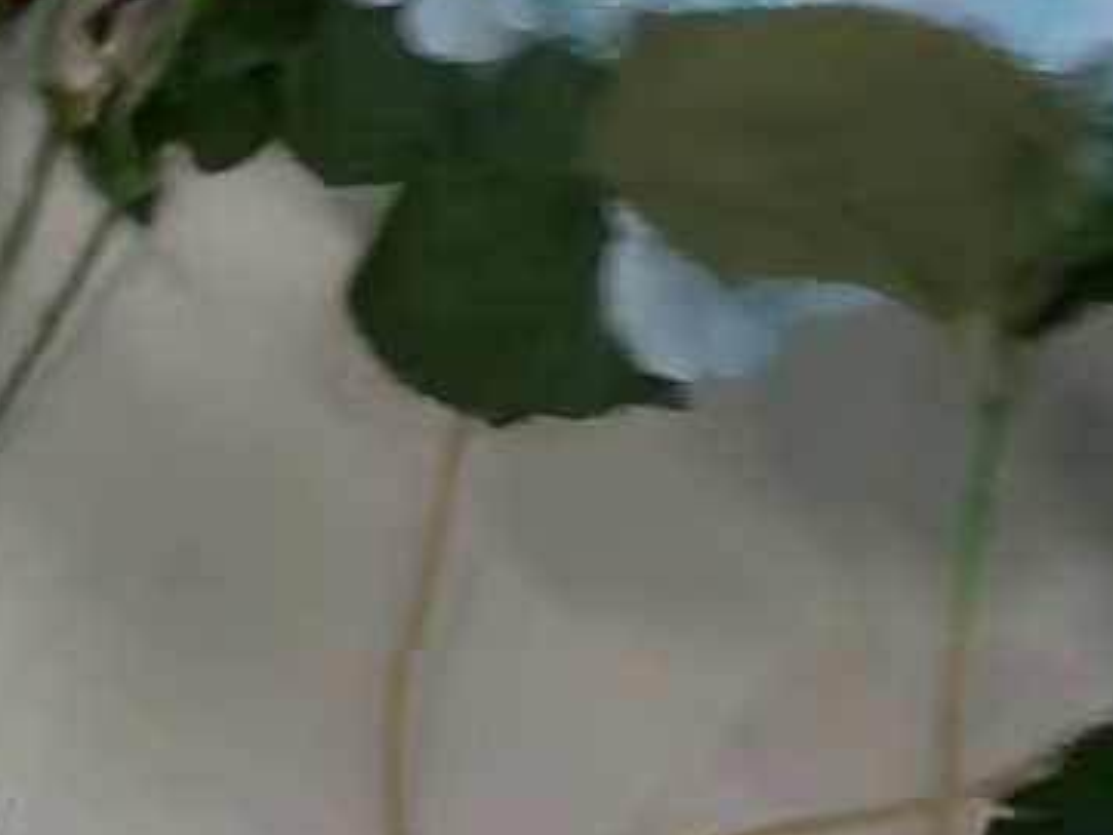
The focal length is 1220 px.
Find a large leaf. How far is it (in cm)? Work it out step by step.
Position in the image: (935, 171)
Edge pixels: (604, 106), (1065, 192)
Span in pixels = √((1065 - 604)² + (192 - 106)²) = 469 px
True span ≈ 8.5 cm
Depth = focal length · true span / span in pixels = 1220 · 8.5 / 469 = 22.1 cm
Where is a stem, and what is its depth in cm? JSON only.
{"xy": [396, 710], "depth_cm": 35.6}
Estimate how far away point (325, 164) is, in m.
0.36
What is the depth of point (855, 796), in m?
0.30
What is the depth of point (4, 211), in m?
0.46
